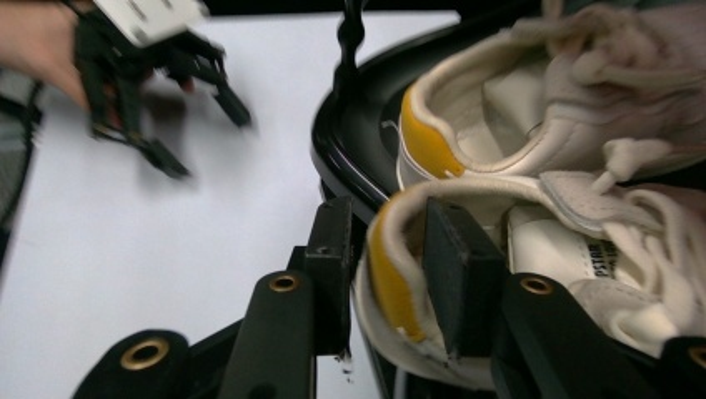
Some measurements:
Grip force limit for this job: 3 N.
[request] please estimate depth for the spot at pixel (165, 280)
(Unit: meters)
[reply] around 0.27 metres
[request] hey which is further back, the black rack shelf near (350, 157) or the spot at pixel (586, 142)
[reply] the black rack shelf near (350, 157)
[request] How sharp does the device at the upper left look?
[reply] Somewhat blurry.
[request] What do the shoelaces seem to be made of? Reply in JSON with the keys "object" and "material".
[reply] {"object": "shoelaces", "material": "fabric"}
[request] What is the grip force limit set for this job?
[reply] The grip force limit is 3 N.
[request] Report the depth value at the spot at pixel (488, 253). (Unit: meters)
[reply] around 0.07 metres
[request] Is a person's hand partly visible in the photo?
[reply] Yes, part of a hand can be seen at the upper left.
